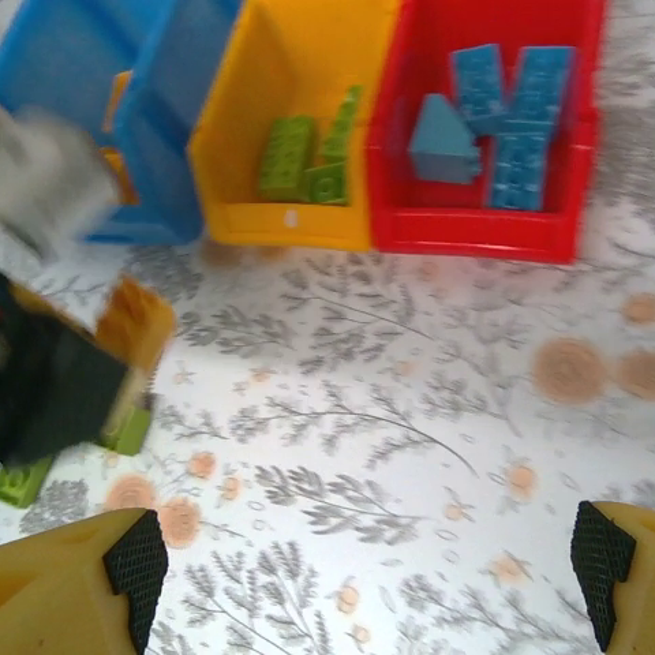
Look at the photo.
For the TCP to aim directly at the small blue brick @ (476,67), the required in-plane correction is 8.1 cm to the right and 8.0 cm up.
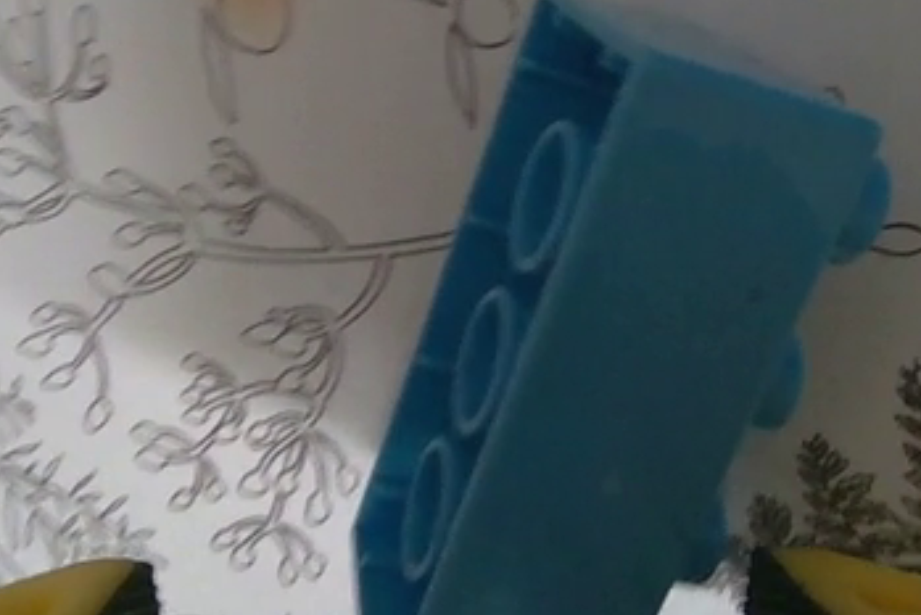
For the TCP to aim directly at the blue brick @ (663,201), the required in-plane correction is 1.4 cm to the right and 4.2 cm up.
